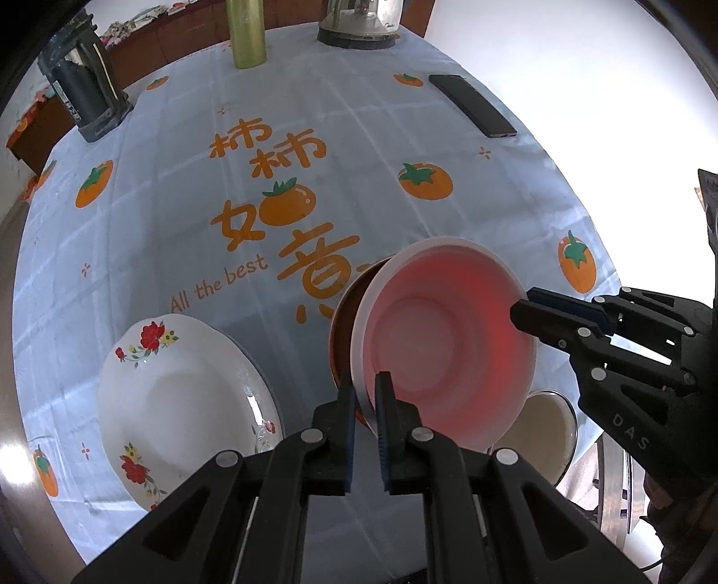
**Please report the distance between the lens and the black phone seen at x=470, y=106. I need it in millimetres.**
Approximately 318 millimetres.

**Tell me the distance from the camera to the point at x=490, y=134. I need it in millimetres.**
Its depth is about 306 millimetres.

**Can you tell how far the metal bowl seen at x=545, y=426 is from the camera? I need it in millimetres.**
Maybe 208 millimetres.

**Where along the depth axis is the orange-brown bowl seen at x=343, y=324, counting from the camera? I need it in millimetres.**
I'd say 169 millimetres.

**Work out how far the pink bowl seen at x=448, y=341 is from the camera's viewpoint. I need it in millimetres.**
Maybe 177 millimetres.

